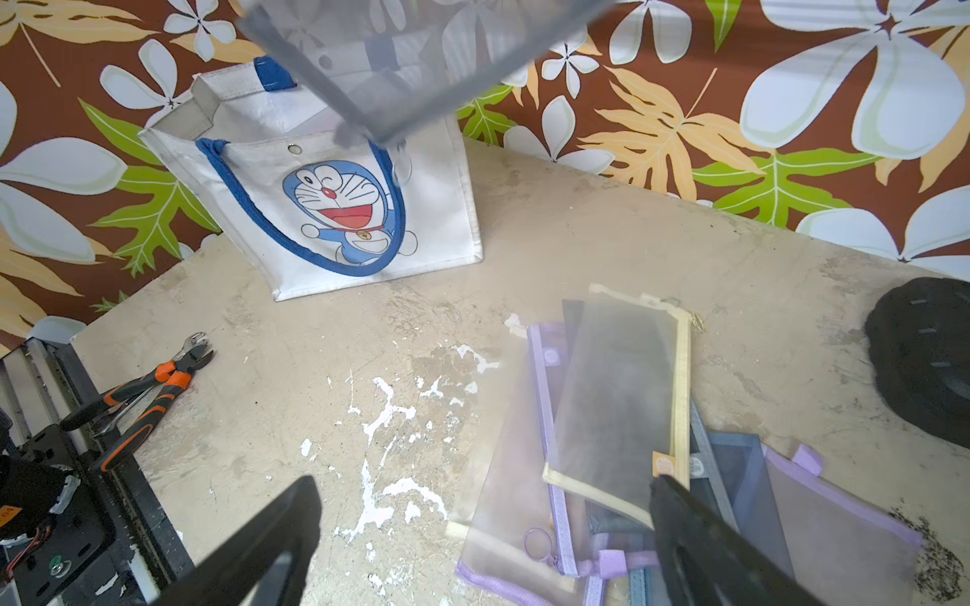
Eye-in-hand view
Which way should the end effector shift to line up with the canvas bag at <451, 209>, left or right? -> To grasp the canvas bag at <451, 209>, the jaws have to slide left.
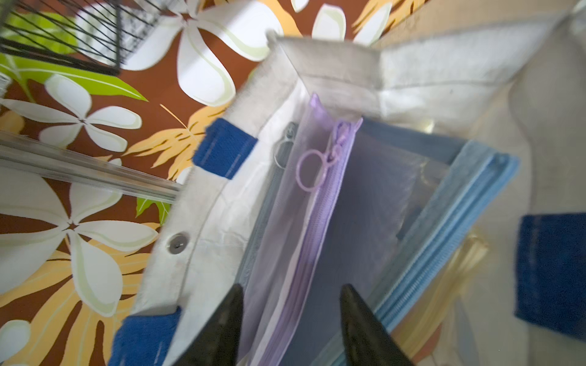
Which way should the end effector shift to line up with the light-blue zipped pouch at <459, 215>, left or right? -> To grasp the light-blue zipped pouch at <459, 215>, the jaws have to slide right.
